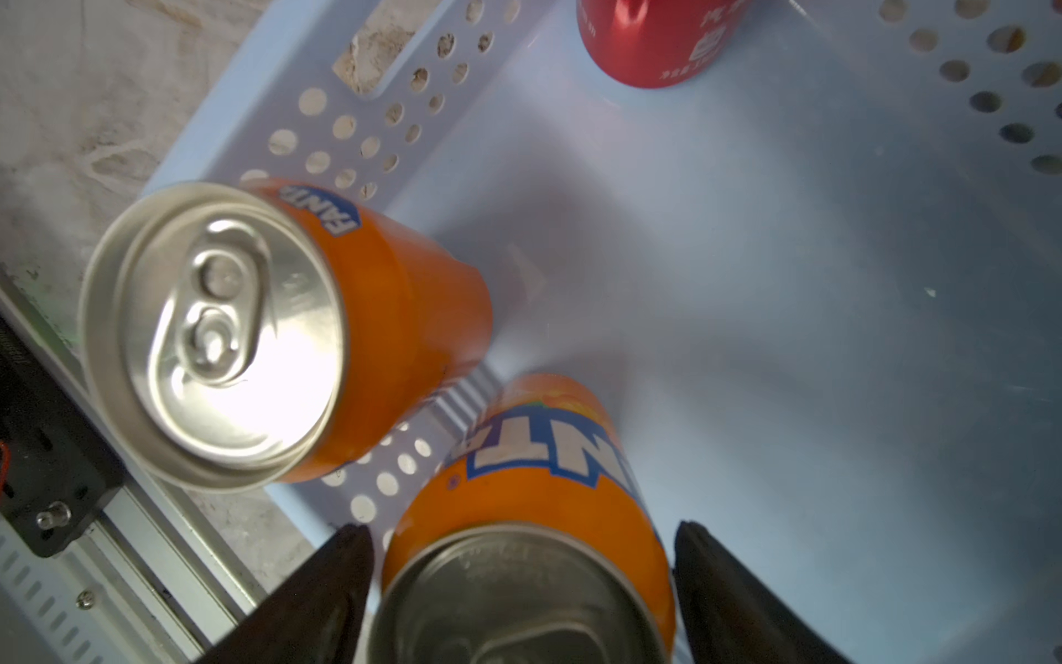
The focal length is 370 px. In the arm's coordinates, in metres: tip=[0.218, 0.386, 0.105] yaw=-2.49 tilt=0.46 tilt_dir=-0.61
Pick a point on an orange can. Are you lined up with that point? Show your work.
Orange can: at (535, 488)
Where the gripper would land: (552, 438)
Error right in the image: about 0.005 m, after correcting for the viewing angle (in raw pixels, the point is left of the landing spot)
Error up in the image: about 0.023 m, after correcting for the viewing angle (in raw pixels, the point is below the landing spot)
Image right, in the arm's axes = (cos(yaw), sin(yaw)) = (cos(-2.49), sin(-2.49)) = (-0.795, -0.606)
Image up, in the arm's axes = (-sin(yaw), cos(yaw)) = (0.606, -0.795)
Move = error right * image right + error up * image up = 0.005 * (-0.795, -0.606) + 0.023 * (0.606, -0.795) = (0.010, -0.021) m
Goal = tip + move = (0.218, 0.386) + (0.010, -0.021) = (0.228, 0.365) m
Length of the move = sqrt(0.010^2 + (-0.021)^2) = 0.023 m
Lined up (within 0.02 m)? 0.023 >= 0.02, so no
